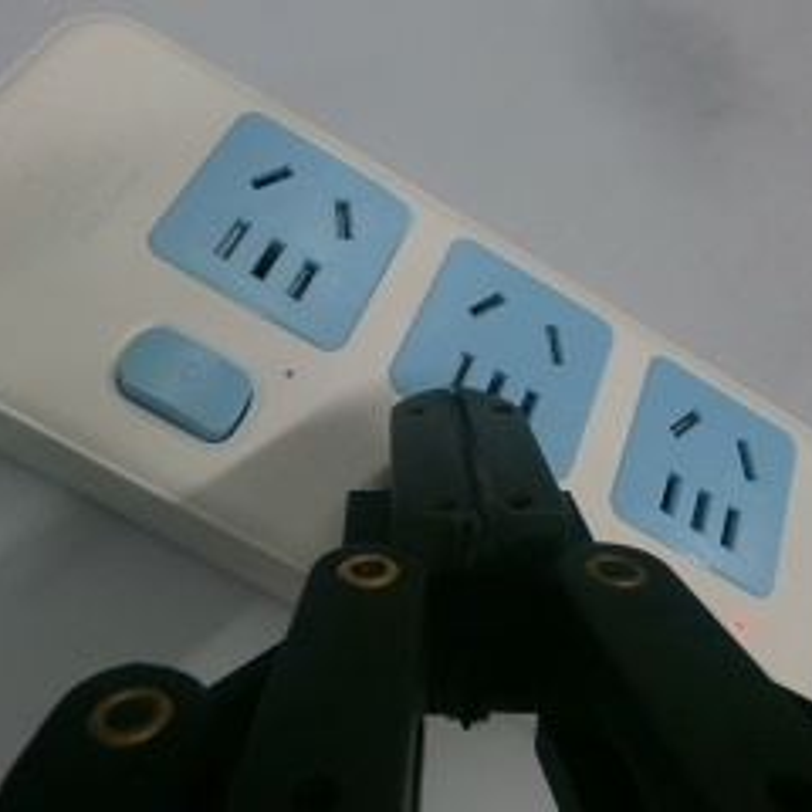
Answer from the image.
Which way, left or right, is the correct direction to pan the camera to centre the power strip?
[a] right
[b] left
b

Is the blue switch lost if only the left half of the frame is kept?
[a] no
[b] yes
a

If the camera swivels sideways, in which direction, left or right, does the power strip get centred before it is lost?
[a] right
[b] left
b

